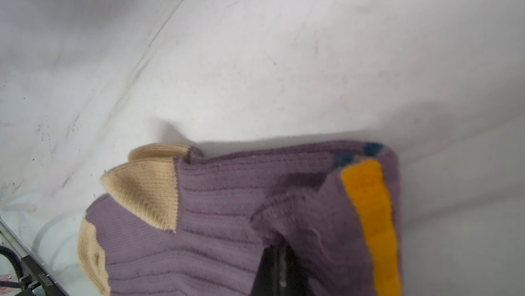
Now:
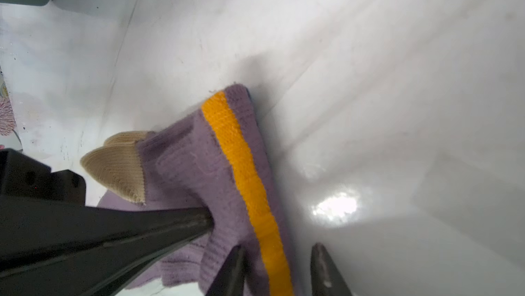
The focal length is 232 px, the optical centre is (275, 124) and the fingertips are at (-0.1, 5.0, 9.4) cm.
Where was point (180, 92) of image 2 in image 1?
[262, 101]
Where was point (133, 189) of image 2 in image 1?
[162, 215]
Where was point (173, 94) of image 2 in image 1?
[249, 101]
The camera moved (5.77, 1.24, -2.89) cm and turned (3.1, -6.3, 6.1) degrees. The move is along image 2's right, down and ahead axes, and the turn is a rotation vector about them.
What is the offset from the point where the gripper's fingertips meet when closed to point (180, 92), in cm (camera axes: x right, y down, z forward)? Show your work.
In image 1: (262, 101)
Lens distortion: small
Corrected for the turn = (262, 101) rotated by (-3.1, 6.3, -6.1) degrees = (286, 114)
Parallax in x = 286 - 180 = 106 px
Pixels from centre = 286 - 275 = 11 px
Depth = (focal length * move right - pixels from centre * move ahead) / parallax = (232 * 5.77 - 11 * (-2.89)) / 106 = (1338.64 - (-31.79)) / 106 = 1370.43 / 106 = 12.9 cm
Right of the camera = (x - centre x) * depth / focal length = (180 - 275) * 12.9 / 232 = -5.3 cm
Down from the camera = (y - centre y) * depth / focal length = (92 - 124) * 12.9 / 232 = -1.8 cm
Offset = (right, down, depth) - fingertips = (-5.3, -1.8, 12.9) - (-0.1, 5.0, 9.4) = (-5.2, -6.8, 3.5) cm
Would the fingertips close on that exact spot? no
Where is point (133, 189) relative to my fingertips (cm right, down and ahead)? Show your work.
In image 1: (162, 215)
Lens distortion: small
Corrected for the turn = (162, 215) rotated by (-3.1, 6.3, -6.1) degrees = (200, 235)
Parallax in x = 200 - 133 = 67 px
Pixels from centre = 200 - 275 = -75 px
Depth = (focal length * move right - pixels from centre * move ahead) / parallax = (232 * 5.77 - (-75) * (-2.89)) / 67 = (1338.64 - 216.75) / 67 = 1121.89 / 67 = 16.7 cm
Right of the camera ~ -10.2 cm
Down from the camera ~ 4.4 cm
Offset = (right, down, depth) - fingertips = (-10.2, 4.4, 16.7) - (-0.1, 5.0, 9.4) = (-10.1, -0.6, 7.3) cm
Would the fingertips close on that exact spot? no
